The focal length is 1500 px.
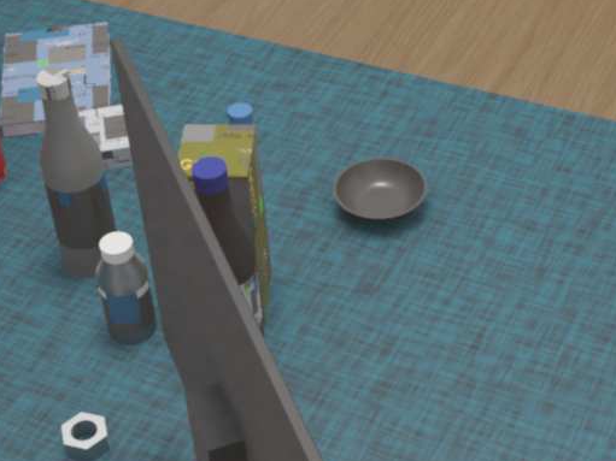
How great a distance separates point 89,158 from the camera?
142.4cm

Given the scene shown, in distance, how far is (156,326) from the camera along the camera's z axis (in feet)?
4.76

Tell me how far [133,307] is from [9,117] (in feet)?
1.28

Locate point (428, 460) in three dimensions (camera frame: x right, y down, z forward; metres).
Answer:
(0.105, 0.201, 1.312)

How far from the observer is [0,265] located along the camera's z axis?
5.031 ft

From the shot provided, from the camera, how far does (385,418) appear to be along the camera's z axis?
4.431 feet

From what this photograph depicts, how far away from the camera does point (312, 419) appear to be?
1.35m

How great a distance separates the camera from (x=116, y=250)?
4.501 feet

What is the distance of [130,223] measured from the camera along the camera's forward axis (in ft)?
5.15

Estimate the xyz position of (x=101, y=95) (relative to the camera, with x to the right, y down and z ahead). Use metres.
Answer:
(-0.236, -0.154, 1.709)

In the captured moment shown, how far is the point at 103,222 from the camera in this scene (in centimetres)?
147.4

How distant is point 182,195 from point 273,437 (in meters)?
0.17

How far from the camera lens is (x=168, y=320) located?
1225 mm

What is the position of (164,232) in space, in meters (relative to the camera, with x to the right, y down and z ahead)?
(-0.105, 0.002, 1.090)

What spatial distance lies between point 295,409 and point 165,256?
0.34 meters
